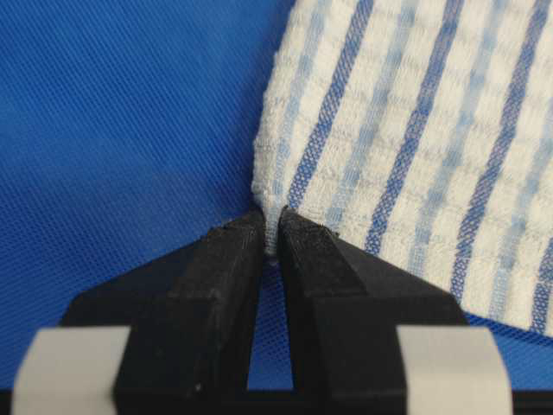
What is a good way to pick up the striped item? Pinch it firmly by a corner and lift slowly so it doesn't slip out.
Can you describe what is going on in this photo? A cream cloth with blue stripes lies on plain blue fabric. The black gripper fingers at the bottom of the view meet at the corner of the striped cloth and appear to be pinching it.
Let me know the depth of the point at (69, 29). Answer in a sentence. It's roughly 6.4 inches from the lens.
How far does the camera sit from the blue towel at (415, 130)? Tell me briefly. 6.8 inches, roughly.
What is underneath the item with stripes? Plain blue fabric
Please determine how far apart the blue towel at (415, 130) and the point at (155, 123) are. Answer in a sentence. I'd say 3.2 inches.
